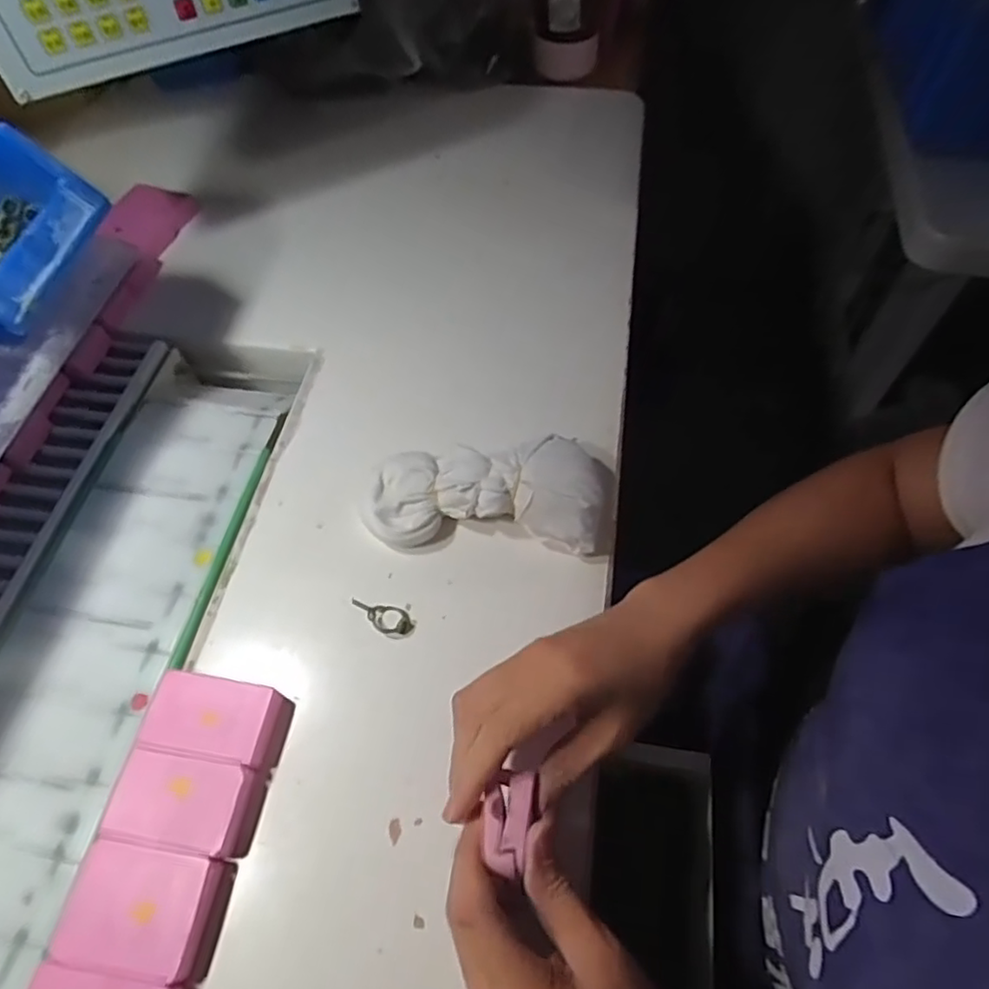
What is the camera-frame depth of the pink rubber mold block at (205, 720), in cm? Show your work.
Opposite edges: (148, 705), (285, 734)
Physical size across the line of sight ≈ 8.2 cm
Apparent size = √((285 − 148)² + (734 − 705)²) = 140 px
Focal length ≈ 640 px
Distance = focal length × physical size ÷ apparent size = 640 × 8.2 ÷ 140 = 37.5 cm
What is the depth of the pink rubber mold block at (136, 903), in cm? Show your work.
Opposite edges: (67, 898), (218, 930)
Physical size across the line of sight ≈ 7.9 cm
Apparent size = √((218 − 67)² + (930 − 898)²) = 154 px
Distance = focal length × physical size ÷ apparent size = 640 × 7.9 ÷ 154 = 32.8 cm
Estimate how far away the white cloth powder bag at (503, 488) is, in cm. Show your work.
Opposite edges: (366, 494), (613, 502)
Physical size across the line of sight ≈ 16.7 cm
Apparent size = √((613 − 366)² + (502 − 494)²) = 247 px
Distance = focal length × physical size ÷ apparent size = 640 × 16.7 ÷ 247 = 43.3 cm
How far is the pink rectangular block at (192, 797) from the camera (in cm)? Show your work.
Opposite edges: (113, 789), (258, 816)
Physical size across the line of sight ≈ 8.1 cm
Apparent size = √((258 − 113)² + (816 − 789)²) = 147 px
Distance = focal length × physical size ÷ apparent size = 640 × 8.1 ÷ 147 = 35.3 cm
